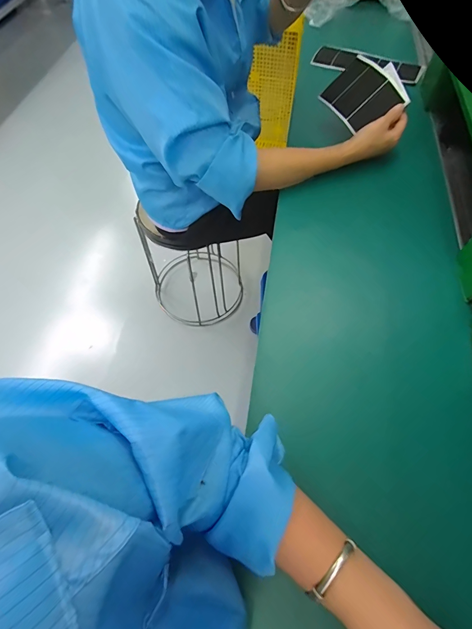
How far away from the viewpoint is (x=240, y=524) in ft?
0.919

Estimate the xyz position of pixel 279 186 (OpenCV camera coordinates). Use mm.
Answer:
(79, -230, 590)

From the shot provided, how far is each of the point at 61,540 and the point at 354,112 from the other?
0.744 meters

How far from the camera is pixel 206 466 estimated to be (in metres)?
0.282

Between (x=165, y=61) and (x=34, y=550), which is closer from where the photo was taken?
(x=34, y=550)

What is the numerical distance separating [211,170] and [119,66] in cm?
19.5

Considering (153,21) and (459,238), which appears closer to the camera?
(153,21)

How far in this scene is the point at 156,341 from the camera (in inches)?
63.91

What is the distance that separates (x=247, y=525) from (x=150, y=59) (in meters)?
0.576

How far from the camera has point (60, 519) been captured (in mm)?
153

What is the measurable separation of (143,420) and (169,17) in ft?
1.602

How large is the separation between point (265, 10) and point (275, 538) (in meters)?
0.910

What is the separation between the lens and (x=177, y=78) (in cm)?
46.0

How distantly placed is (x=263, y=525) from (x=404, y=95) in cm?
70.6

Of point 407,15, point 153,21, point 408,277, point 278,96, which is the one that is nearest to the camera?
point 153,21

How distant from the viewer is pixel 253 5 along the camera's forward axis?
65.0 cm

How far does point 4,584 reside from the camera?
0.129 m

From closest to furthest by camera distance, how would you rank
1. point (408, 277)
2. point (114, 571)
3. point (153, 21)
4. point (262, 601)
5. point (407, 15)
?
1. point (114, 571)
2. point (262, 601)
3. point (153, 21)
4. point (408, 277)
5. point (407, 15)

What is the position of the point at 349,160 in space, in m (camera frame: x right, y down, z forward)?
(0.207, -0.280, 0.597)

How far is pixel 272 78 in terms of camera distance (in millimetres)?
1607

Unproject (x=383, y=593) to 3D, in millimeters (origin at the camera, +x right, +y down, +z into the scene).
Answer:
(109, 207, 242)

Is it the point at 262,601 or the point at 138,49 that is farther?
the point at 138,49

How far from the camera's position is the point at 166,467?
23.3 cm
